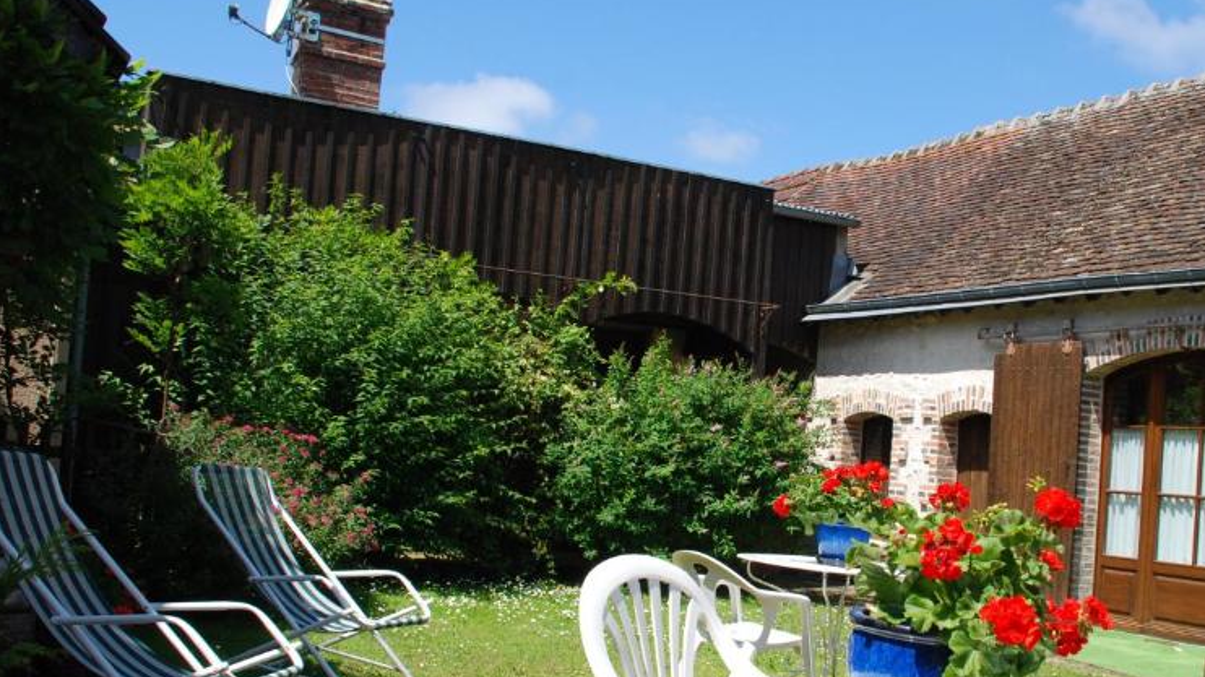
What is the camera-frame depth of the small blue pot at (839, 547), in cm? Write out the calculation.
Opposite edges: (814, 539), (870, 539)
Real span across the view: about 33.4 cm
Span in the image = 870 - 814 = 56 px
Focal length: about 1280 px
Depth = focal length * real span / span in the image = 1280 * 33.4 / 56 = 763.4 cm
